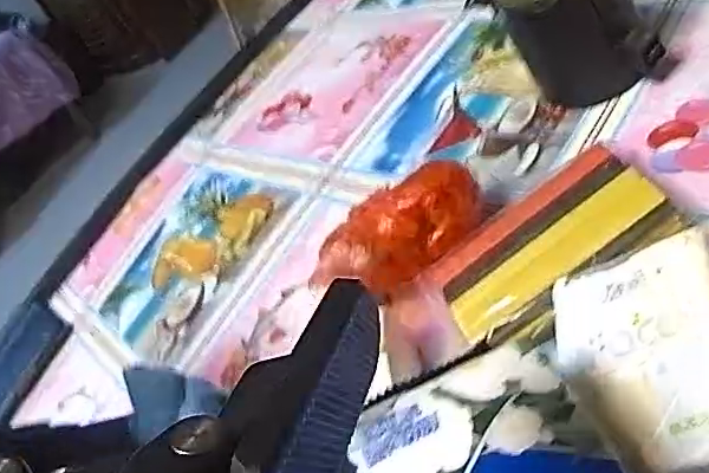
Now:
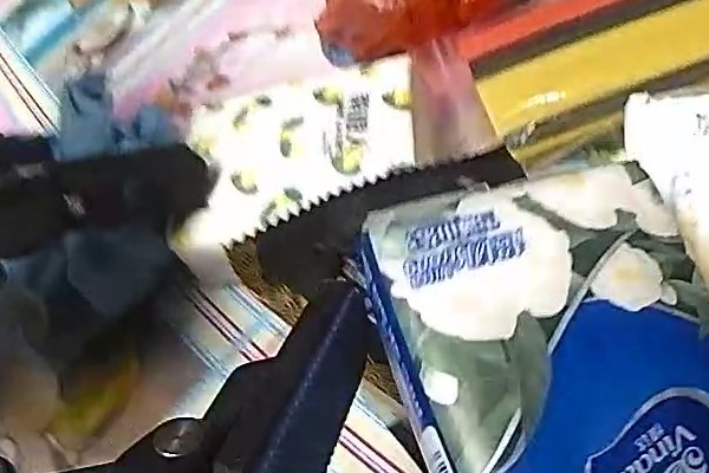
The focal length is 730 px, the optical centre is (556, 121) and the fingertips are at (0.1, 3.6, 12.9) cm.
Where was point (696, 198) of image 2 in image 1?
[608, 351]
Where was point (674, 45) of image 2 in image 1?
[594, 230]
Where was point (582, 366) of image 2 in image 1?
out of view
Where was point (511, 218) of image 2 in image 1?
[429, 405]
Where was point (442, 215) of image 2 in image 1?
[385, 414]
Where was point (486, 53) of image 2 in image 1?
[453, 279]
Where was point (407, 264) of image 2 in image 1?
[364, 452]
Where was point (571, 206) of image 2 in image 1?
[472, 386]
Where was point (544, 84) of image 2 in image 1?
[499, 292]
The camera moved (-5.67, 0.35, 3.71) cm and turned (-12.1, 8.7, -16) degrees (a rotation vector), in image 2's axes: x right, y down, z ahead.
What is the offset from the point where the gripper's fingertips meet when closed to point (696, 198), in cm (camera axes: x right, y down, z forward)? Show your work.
In image 1: (608, 351)
Lens distortion: small
Without the rotation = (608, 351) rotated by (12.1, -8.7, 16) degrees = (456, 182)
Parallax in x = 456 - 696 = -240 px
Pixels from centre = 456 - 556 = -100 px
Depth = (focal length × move right - pixels from centre × move ahead) / parallax = (730 × (-5.67) - (-100) × 3.71) / (-240) = (-4139.1 - (-371)) / (-240) = -3768.1 / (-240) = 15.7 cm
Right of the camera = (x - centre x) × depth / focal length = (696 - 556) × 15.7 / 730 = 3.0 cm
Down from the camera = (y - centre y) × depth / focal length = (198 - 121) × 15.7 / 730 = 1.7 cm
Offset = (right, down, depth) - fingertips = (3.0, 1.7, 15.7) - (0.1, 3.6, 12.9) = (2.9, -1.9, 2.8) cm
Between the fingers? no
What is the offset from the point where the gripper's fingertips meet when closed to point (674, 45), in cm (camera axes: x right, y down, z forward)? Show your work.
In image 1: (594, 230)
Lens distortion: small
Without the rotation = (594, 230) rotated by (12.1, -8.7, 16) degrees = (474, 68)
Parallax in x = 474 - 674 = -200 px
Pixels from centre = 474 - 556 = -82 px
Depth = (focal length × move right - pixels from centre × move ahead) / parallax = (730 × (-5.67) - (-82) × 3.71) / (-200) = (-4139.1 - (-304.22)) / (-200) = -3834.88 / (-200) = 19.2 cm
Right of the camera = (x - centre x) × depth / focal length = (674 - 556) × 19.2 / 730 = 3.1 cm
Down from the camera = (y - centre y) × depth / focal length = (45 - 121) × 19.2 / 730 = -2.0 cm
Offset = (right, down, depth) - fingertips = (3.1, -2.0, 19.2) - (0.1, 3.6, 12.9) = (3.0, -5.6, 6.3) cm
Between the fingers? no
